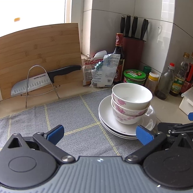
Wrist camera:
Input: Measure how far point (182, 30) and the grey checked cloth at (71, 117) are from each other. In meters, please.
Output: Best guess: 0.637 m.
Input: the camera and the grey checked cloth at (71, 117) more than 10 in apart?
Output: yep
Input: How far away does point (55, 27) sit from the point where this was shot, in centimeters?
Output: Estimated at 35.3 cm.
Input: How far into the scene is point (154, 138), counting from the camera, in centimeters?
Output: Somewhere near 8.6 cm.
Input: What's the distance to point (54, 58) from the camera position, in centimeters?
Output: Roughly 38.3 cm from the viewpoint.
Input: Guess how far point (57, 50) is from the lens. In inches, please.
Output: Its depth is about 15.0 in.
